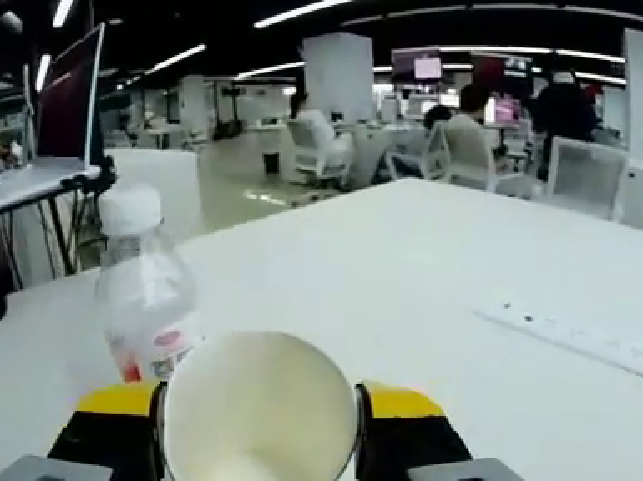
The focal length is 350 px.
Q: Find the distance between point [324, 177] and the camera.
A: ~3.15 m.
Q: Need the farther of point [249, 167] and point [475, 159] from the camera.
A: Point [249, 167].
Q: From where this photo was taken, how far away is point [64, 406]?
A: ~0.21 m.
Q: Next: point [10, 109] or point [92, 69], which is closer to the camera?
A: Point [92, 69].
